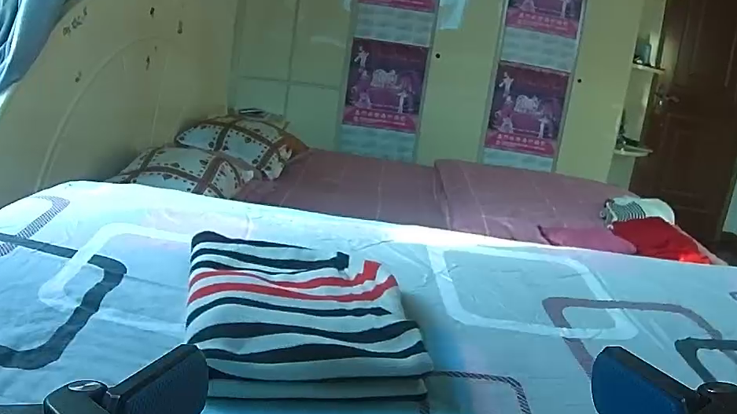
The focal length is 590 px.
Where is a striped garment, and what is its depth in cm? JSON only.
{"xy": [281, 320], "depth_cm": 55.2}
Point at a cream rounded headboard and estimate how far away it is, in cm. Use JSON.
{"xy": [124, 69], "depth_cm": 161.5}
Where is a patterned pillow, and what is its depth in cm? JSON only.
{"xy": [251, 140], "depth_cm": 217.3}
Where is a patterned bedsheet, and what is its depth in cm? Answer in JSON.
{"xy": [68, 285], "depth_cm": 60.1}
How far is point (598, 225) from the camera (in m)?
1.986
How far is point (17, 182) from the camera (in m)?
1.131
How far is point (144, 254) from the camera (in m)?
0.720
